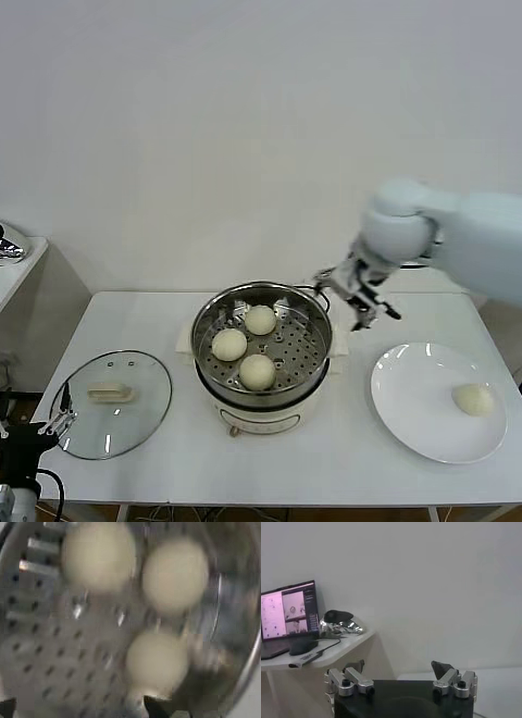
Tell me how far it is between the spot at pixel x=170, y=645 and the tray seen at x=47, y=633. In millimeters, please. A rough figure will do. 132 millimetres
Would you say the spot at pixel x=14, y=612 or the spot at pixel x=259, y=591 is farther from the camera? the spot at pixel x=259, y=591
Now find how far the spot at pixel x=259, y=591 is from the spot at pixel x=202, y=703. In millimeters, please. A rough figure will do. 136 millimetres
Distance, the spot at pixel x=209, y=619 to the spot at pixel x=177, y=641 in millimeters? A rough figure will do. 75 millimetres
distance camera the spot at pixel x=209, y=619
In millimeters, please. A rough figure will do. 414 millimetres
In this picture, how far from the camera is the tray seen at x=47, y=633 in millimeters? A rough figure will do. 326 millimetres
